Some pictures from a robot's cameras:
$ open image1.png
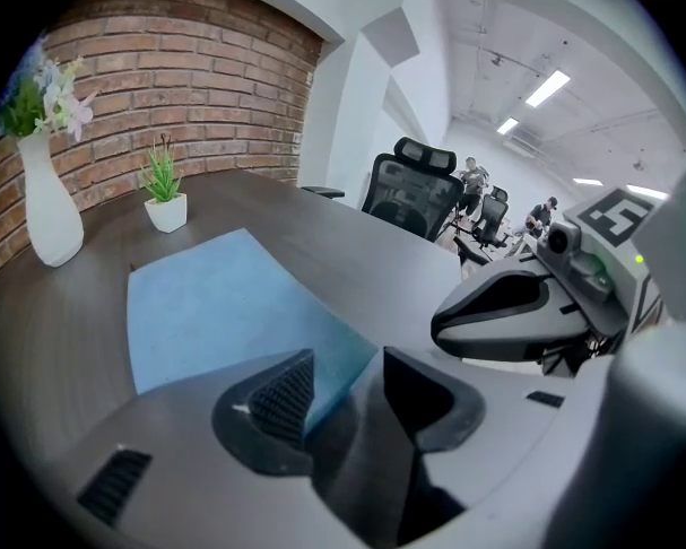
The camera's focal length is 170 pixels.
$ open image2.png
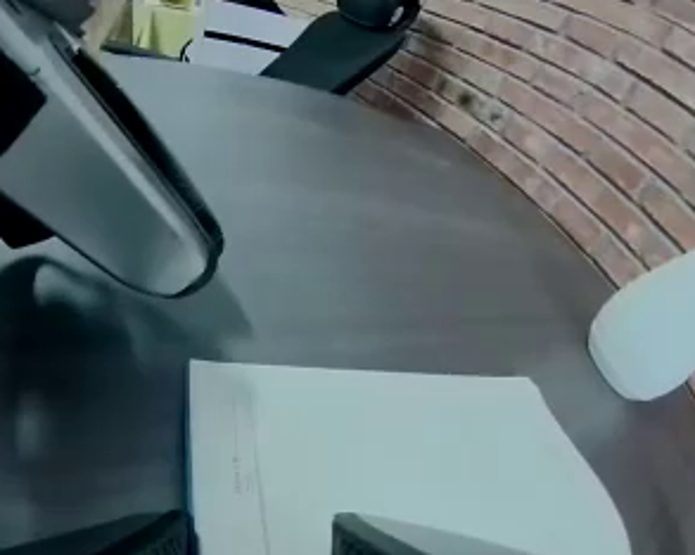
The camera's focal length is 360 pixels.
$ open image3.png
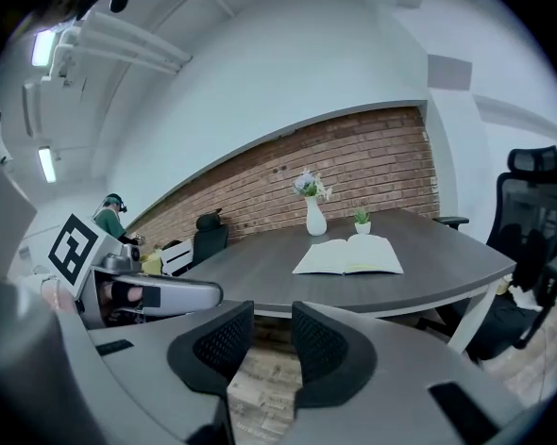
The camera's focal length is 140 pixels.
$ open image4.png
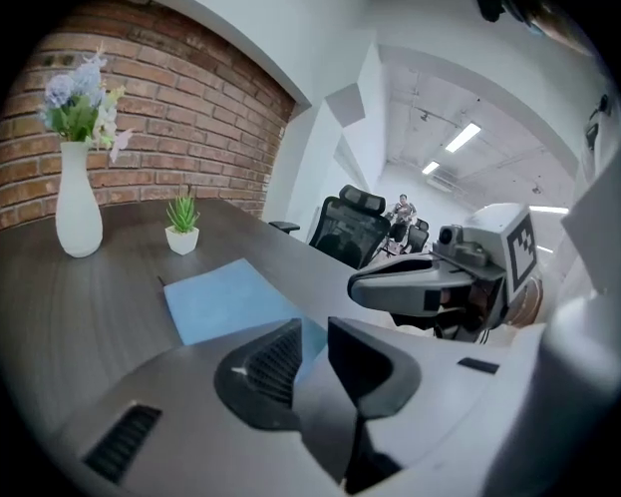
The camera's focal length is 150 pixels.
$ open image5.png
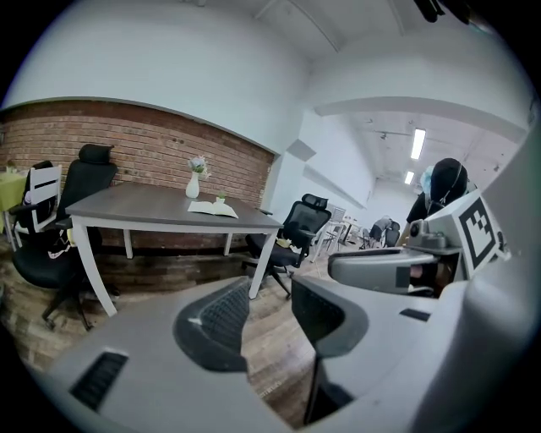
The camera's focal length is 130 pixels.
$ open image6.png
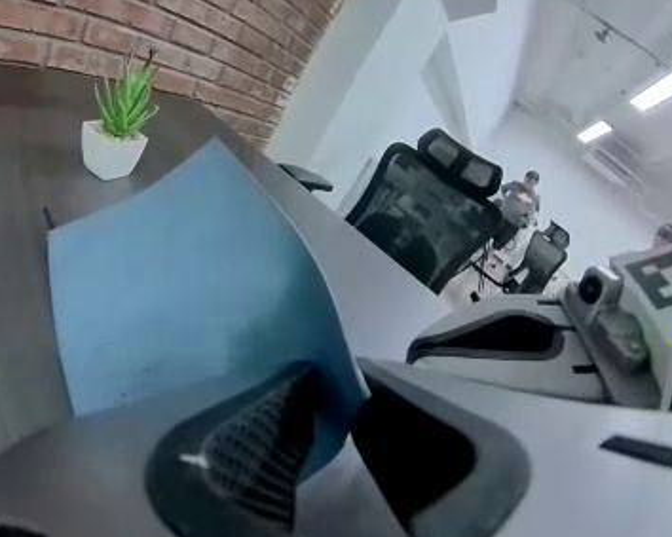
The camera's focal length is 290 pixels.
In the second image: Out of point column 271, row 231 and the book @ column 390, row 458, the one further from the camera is point column 271, row 231.
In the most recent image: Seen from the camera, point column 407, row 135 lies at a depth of 2033 mm.
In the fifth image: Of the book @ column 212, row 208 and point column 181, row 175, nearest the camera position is the book @ column 212, row 208.
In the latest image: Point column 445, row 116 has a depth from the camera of 2439 mm.
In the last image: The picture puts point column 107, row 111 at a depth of 208 mm.
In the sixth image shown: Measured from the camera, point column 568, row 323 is 151 mm away.
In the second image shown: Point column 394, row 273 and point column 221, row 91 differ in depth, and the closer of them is point column 394, row 273.
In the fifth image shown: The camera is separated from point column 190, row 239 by 1319 mm.
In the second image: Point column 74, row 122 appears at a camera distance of 64 mm.
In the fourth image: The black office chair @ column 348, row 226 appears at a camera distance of 1097 mm.
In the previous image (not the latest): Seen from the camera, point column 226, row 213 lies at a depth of 748 mm.
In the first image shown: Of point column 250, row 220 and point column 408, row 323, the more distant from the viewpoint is point column 250, row 220.
